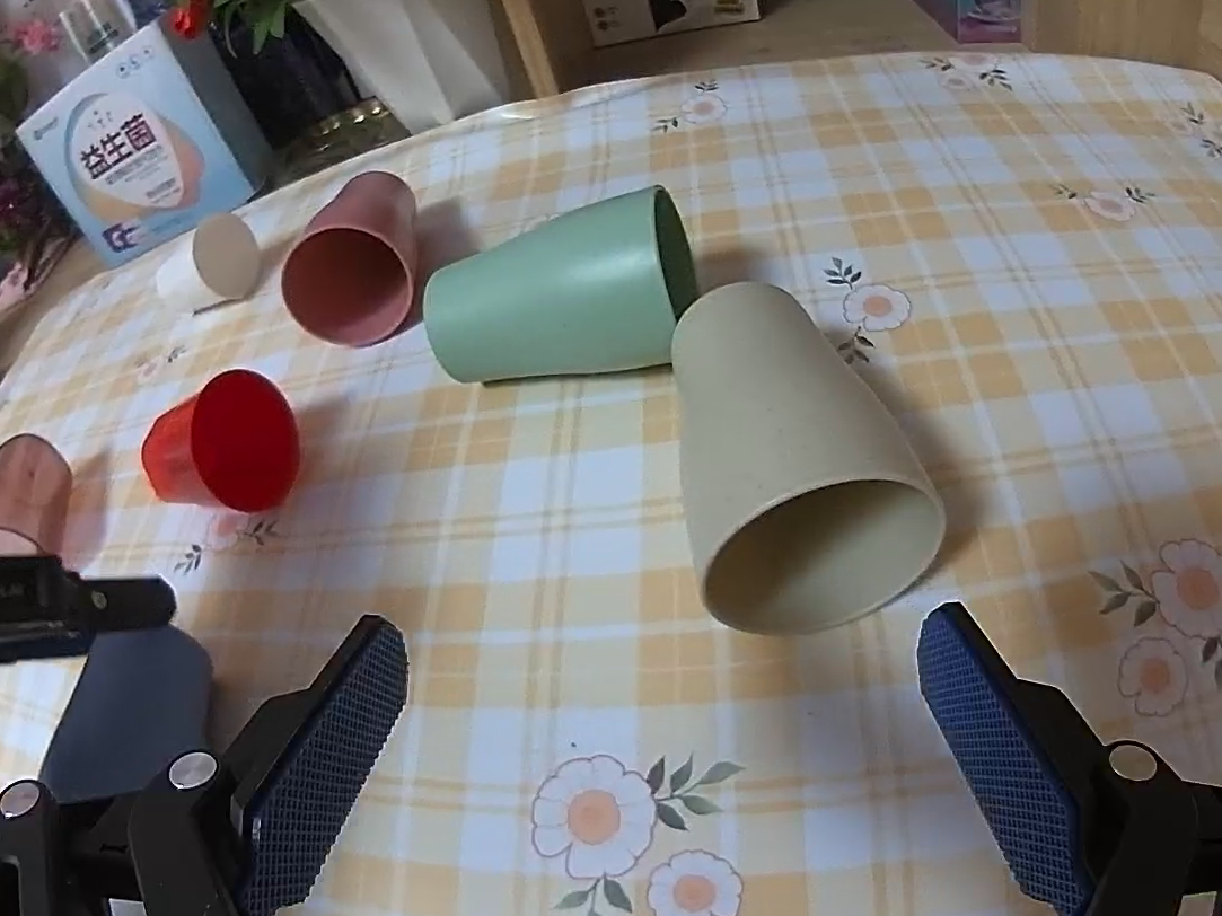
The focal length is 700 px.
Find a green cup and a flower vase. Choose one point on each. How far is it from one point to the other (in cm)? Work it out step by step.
Green cup: at (595, 289), depth ≈ 25.6 cm
Flower vase: at (413, 44), depth ≈ 44.6 cm
Difference in the image plane ≈ 29.3 cm
Depth difference = 44.6 − 25.6 = 19.0 cm
Straight-line distance = √(difference in the image plane² + depth difference²) = √(29.3² + 19.0²) = 34.9 cm
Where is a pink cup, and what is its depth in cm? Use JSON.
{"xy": [350, 269], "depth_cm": 36.9}
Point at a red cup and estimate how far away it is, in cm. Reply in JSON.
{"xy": [225, 447], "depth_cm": 27.9}
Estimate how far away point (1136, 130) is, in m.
0.357
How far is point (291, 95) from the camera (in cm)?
66.7
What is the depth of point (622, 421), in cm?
28.6
